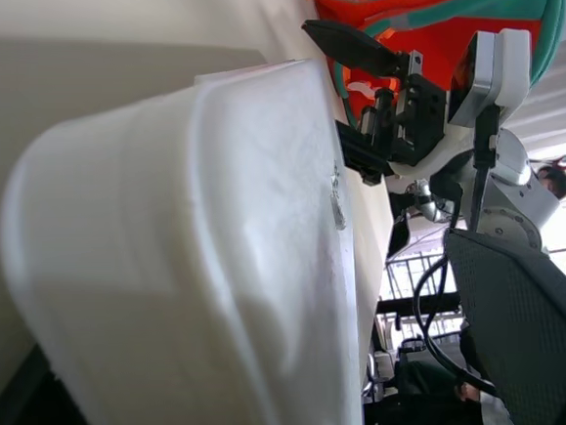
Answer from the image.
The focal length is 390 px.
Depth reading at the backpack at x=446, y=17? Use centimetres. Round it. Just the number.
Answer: 36
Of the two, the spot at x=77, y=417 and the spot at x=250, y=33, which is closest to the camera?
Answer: spot at x=77, y=417
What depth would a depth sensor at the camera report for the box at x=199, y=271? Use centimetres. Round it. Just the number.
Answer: 6
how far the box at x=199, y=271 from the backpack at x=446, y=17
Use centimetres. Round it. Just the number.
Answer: 39
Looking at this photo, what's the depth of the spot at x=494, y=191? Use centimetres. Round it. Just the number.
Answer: 27
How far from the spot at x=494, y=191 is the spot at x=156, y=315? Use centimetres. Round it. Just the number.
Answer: 27
